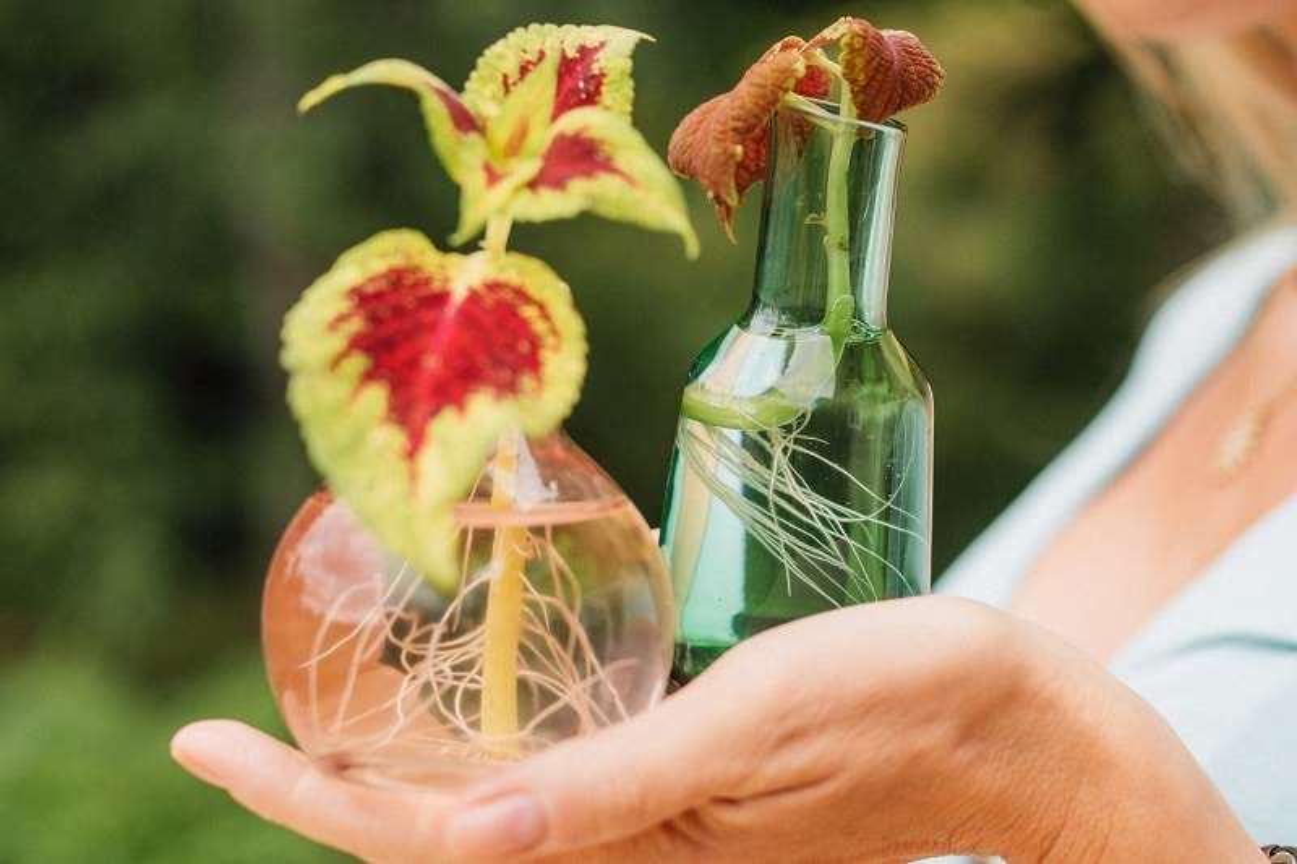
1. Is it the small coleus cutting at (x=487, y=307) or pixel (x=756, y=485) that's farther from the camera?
pixel (x=756, y=485)
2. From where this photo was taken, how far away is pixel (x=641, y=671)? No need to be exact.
40 cm
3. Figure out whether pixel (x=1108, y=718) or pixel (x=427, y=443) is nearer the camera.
pixel (x=427, y=443)
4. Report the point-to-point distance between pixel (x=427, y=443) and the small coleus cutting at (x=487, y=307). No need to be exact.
3 cm
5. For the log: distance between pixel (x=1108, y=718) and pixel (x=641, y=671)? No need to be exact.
9 cm
